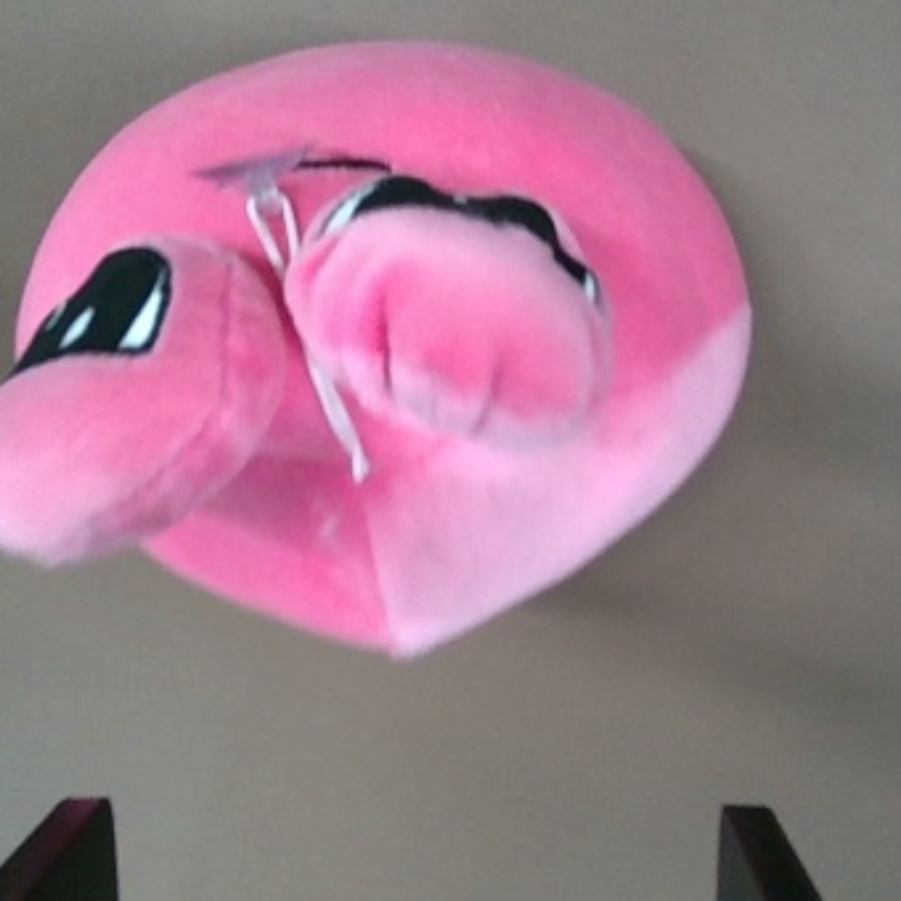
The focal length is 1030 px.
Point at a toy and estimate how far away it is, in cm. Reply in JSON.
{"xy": [380, 332], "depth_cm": 15.5}
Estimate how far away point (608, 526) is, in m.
0.239
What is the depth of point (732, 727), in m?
0.378
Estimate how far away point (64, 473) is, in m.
0.151
